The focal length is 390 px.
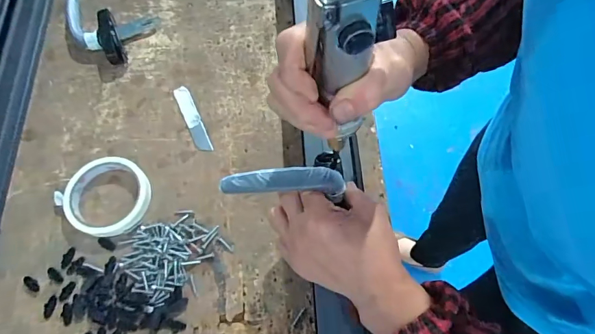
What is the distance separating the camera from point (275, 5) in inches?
23.86

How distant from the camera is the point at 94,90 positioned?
53.5 cm

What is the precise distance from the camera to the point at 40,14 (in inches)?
23.31

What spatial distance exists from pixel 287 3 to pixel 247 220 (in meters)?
0.348

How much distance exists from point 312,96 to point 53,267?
0.371 metres

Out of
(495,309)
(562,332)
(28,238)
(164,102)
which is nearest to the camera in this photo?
(562,332)

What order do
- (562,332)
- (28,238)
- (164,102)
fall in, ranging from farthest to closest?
1. (164,102)
2. (28,238)
3. (562,332)

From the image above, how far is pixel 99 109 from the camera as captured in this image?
525mm

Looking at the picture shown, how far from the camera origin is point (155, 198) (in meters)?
0.473

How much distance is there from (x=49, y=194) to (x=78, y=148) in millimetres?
65

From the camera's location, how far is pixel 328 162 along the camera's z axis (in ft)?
1.340

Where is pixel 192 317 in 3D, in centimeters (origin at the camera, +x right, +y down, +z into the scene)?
(-11.4, 16.2, 42.4)

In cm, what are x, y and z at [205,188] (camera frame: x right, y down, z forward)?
(-11.3, 2.6, 48.1)

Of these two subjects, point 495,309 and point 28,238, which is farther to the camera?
point 495,309

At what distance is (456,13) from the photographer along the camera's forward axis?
1.025 ft

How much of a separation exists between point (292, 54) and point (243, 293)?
0.941 ft

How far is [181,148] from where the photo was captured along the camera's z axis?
503 millimetres

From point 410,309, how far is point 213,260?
0.233 metres

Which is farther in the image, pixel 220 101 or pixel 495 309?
pixel 495 309

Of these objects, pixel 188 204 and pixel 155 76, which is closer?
pixel 188 204

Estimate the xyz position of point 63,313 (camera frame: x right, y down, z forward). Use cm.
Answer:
(-25.2, 15.7, 42.2)

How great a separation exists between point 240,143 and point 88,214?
19.9 cm

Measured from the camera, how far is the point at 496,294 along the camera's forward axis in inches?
26.41
